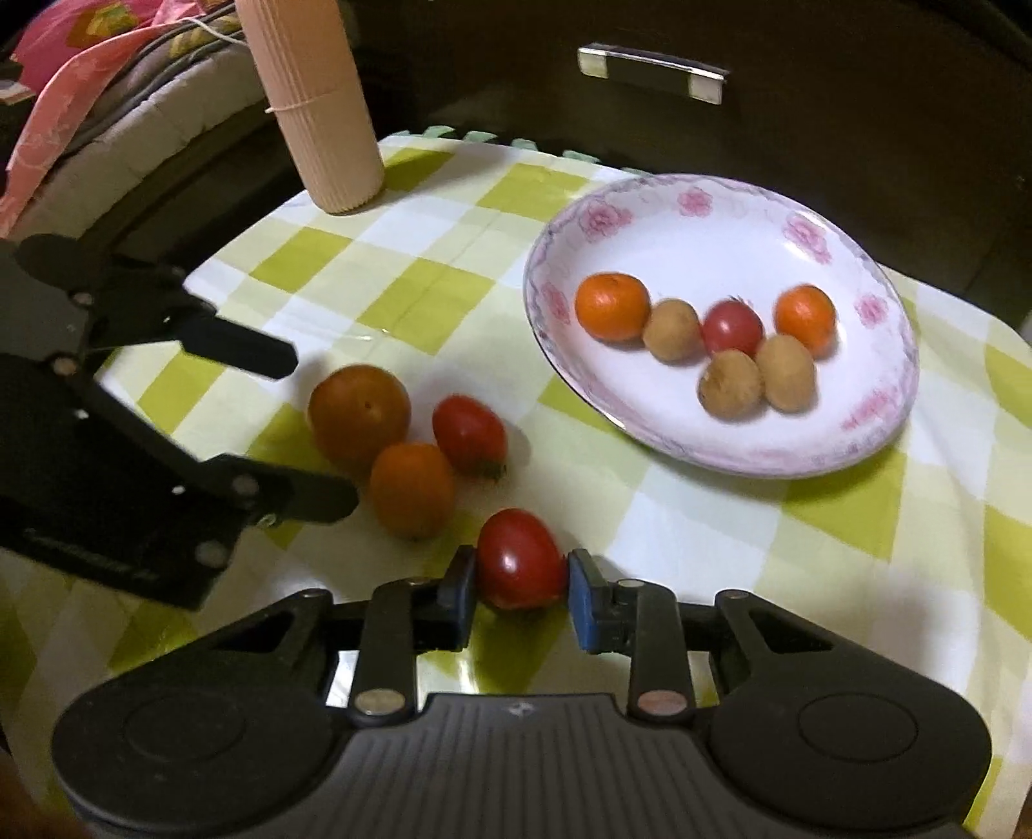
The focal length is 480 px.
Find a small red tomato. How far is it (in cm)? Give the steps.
Location: (521, 566)
Edges: (522, 510), (522, 608)
Apparent size = 608 - 510 = 98 px
Actual size ≈ 2.9 cm
Depth = focal length * actual size / apparent size = 480 * 2.9 / 98 = 14.2 cm
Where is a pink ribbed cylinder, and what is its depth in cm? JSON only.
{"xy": [313, 132], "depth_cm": 23.1}
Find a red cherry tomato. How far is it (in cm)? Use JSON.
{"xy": [733, 324], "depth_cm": 18.0}
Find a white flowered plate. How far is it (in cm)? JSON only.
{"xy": [700, 240], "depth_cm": 23.1}
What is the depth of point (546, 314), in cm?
19.2
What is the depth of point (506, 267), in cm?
24.8
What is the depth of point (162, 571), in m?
0.08
